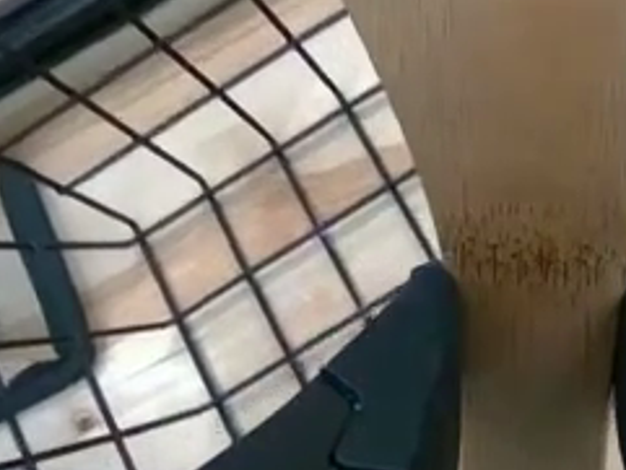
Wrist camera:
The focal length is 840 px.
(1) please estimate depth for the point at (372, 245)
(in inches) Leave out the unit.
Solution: 10.0
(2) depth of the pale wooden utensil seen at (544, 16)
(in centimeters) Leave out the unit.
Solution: 7.9
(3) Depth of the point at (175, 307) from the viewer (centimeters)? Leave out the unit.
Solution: 27.3
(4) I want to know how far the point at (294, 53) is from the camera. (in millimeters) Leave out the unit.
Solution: 271
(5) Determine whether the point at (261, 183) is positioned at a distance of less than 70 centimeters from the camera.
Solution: yep
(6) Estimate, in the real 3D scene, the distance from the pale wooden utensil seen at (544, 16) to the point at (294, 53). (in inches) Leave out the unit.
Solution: 7.8
